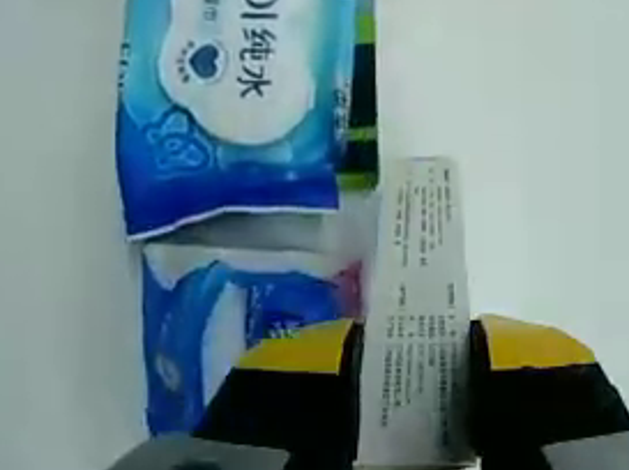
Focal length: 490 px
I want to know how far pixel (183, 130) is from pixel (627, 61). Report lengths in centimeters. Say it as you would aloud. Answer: Twenty-five centimetres
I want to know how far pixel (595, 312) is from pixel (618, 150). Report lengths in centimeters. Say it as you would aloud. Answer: Nine centimetres
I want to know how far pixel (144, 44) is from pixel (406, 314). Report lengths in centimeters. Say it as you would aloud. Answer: Seventeen centimetres
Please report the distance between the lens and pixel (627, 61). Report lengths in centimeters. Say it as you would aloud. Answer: Twenty-three centimetres
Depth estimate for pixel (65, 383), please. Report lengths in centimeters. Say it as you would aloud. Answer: Twenty-three centimetres
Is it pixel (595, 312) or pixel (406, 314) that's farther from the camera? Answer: Pixel (595, 312)
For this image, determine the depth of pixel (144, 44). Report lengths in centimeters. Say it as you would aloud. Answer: Twenty-one centimetres
